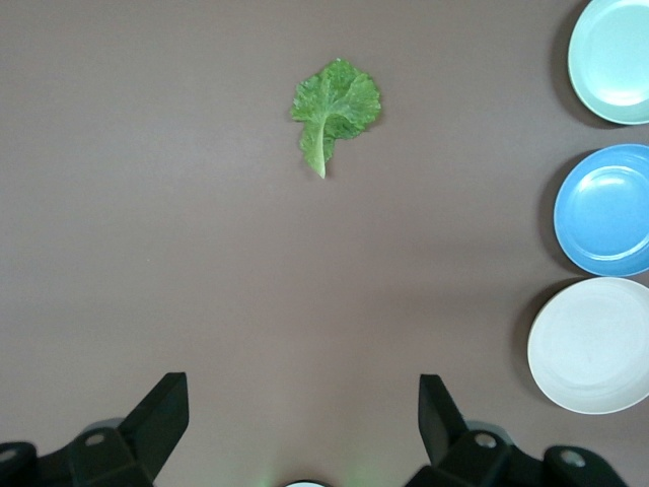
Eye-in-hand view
Check whether the distance from the camera to point 130,321 is below 50 cm. Write 1 for yes and 0 for no.
0
Along the viewing direction, how far away is point 435,143, in centimeters? Just the number.
59.7
Depth of point 358,399 from the viewer, in centimeters? Just the number.
66.0
What's the z-distance of point 627,363 from the camera, in centimeters? Just the number.
63.0
I'd like to know the distance between point 435,143 and point 358,399. [centimeters] Just the number.
43.3
